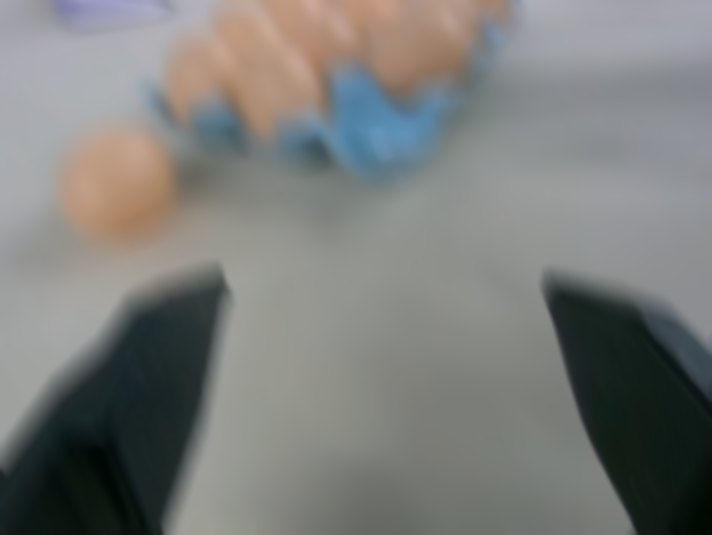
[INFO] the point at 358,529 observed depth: 3.6in.
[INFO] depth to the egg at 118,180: 7.0in.
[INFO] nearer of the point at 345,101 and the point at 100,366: The point at 100,366.
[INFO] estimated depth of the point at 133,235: 7.8in.
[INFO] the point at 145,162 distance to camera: 7.2in.
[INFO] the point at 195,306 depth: 3.3in.
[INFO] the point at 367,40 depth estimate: 9.6in.
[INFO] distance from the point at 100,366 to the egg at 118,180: 5.3in.
